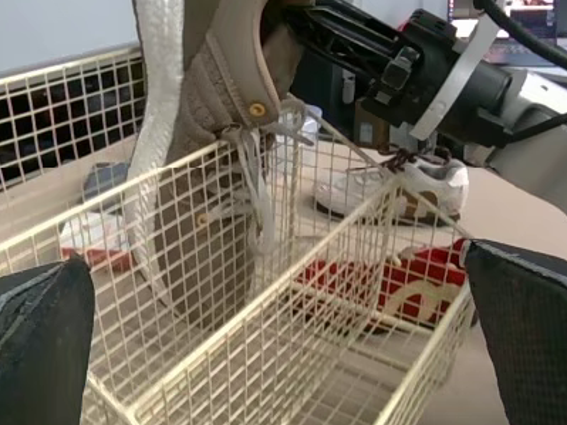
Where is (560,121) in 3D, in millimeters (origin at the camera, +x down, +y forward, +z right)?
(-44, 290, 134)

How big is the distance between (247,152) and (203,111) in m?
0.031

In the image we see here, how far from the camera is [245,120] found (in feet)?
0.933

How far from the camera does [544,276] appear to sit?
0.081 meters

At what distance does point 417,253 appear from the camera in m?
0.431

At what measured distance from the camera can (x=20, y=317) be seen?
0.221 feet

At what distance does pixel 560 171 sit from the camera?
0.981 ft

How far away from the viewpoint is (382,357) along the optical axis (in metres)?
0.417

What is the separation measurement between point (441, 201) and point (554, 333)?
51.0cm

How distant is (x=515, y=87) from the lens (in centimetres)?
29.7

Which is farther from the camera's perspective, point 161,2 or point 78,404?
point 161,2

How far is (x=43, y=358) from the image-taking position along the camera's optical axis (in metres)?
0.070

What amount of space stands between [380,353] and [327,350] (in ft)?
0.126

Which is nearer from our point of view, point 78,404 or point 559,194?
point 78,404

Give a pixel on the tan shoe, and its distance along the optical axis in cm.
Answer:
(219, 108), 28.2 cm

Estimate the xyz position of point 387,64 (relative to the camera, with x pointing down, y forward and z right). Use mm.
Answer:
(-75, 297, 52)
